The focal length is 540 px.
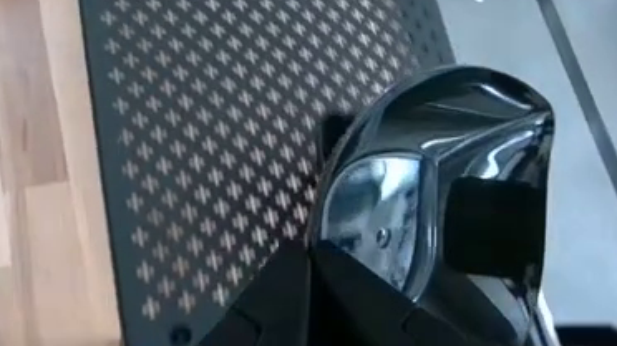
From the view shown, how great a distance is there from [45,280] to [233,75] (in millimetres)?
189

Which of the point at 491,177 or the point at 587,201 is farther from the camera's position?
the point at 587,201

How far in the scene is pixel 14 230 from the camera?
0.337m

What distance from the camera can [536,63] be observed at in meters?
1.792

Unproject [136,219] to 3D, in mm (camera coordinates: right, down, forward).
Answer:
(-78, 21, 238)

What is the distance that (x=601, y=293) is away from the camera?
1.603m

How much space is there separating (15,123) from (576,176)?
1.692 m

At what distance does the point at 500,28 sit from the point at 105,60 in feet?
5.679

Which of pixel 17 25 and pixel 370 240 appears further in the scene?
pixel 17 25

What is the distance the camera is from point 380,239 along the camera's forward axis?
126 mm

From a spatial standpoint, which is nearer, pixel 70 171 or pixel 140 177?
pixel 140 177

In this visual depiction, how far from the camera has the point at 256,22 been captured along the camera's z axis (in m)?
0.294

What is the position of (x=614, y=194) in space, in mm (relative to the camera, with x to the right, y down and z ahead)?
(946, 67, 1747)

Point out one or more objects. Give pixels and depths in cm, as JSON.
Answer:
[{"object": "tenth plate", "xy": [435, 159], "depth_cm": 13.4}]

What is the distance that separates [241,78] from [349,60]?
0.067 meters

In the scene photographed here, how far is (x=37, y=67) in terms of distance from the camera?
0.372 meters

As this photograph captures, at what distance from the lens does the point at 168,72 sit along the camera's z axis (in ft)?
0.869

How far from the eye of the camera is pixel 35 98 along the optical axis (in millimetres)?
365
